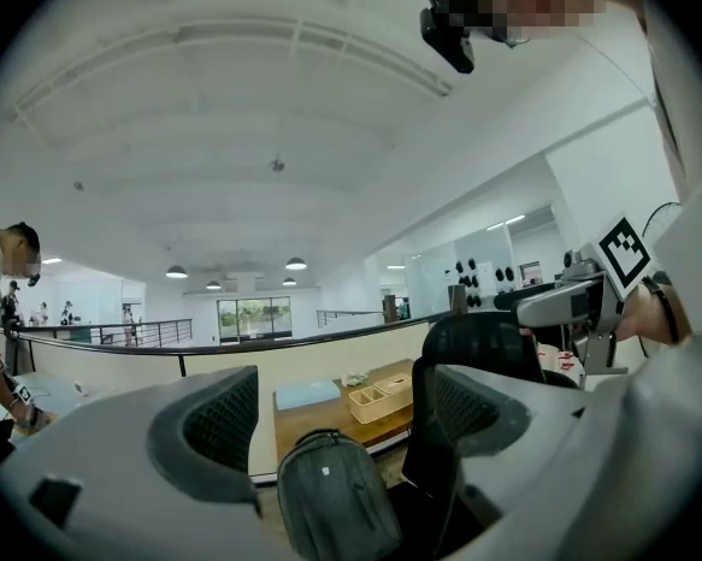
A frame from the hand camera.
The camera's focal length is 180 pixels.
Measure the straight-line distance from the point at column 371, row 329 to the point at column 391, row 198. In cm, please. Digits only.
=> 221
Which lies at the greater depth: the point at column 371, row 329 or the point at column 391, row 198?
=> point at column 391, row 198
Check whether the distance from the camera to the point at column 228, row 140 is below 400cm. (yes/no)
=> yes
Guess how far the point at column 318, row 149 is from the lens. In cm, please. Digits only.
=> 247
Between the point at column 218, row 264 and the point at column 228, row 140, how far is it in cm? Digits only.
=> 510
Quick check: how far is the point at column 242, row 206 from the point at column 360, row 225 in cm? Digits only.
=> 268
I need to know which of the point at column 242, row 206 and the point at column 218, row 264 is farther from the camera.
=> point at column 218, row 264
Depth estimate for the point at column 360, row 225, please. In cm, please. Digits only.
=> 368
